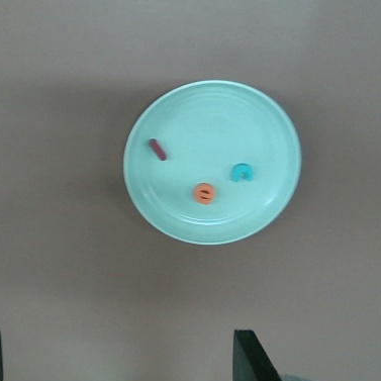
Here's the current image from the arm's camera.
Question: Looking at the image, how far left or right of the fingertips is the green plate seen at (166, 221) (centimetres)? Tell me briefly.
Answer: Something like 3.8 cm right.

